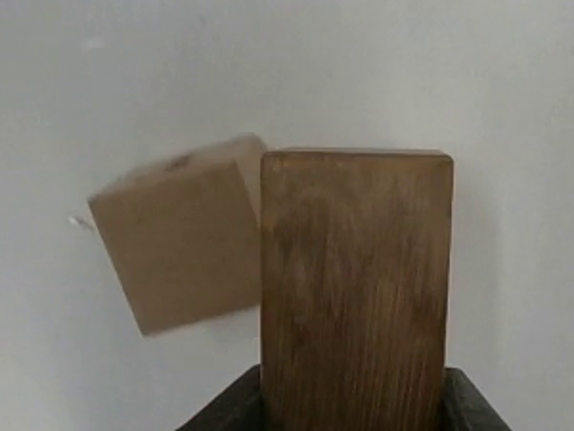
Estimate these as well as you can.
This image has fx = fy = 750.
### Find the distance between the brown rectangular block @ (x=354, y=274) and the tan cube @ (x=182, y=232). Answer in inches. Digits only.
1.5

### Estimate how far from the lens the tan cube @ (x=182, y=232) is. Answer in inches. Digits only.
5.8

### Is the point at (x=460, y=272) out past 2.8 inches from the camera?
Yes.

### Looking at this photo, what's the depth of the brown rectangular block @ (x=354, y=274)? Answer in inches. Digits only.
4.9

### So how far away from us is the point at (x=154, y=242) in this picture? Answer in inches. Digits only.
5.8

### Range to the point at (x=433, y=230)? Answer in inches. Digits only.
4.8

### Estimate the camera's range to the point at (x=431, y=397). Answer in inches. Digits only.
5.0

